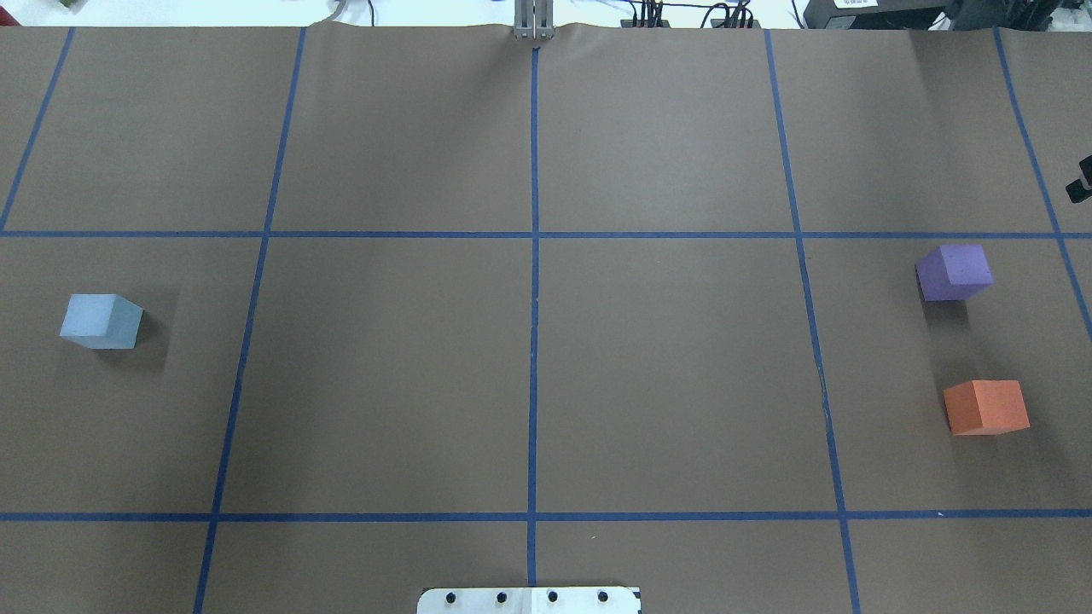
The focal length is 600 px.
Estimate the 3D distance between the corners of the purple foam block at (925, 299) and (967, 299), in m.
0.05
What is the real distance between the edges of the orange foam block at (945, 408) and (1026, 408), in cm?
8.6
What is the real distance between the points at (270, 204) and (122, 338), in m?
0.27
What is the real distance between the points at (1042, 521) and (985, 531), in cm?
8.0
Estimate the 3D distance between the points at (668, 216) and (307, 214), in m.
0.55
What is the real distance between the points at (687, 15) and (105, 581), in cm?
131.9
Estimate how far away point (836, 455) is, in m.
0.79
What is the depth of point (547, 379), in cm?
82.2
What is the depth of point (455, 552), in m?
0.74
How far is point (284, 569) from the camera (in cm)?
73.2
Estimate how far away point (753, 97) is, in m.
0.99
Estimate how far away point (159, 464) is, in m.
0.77
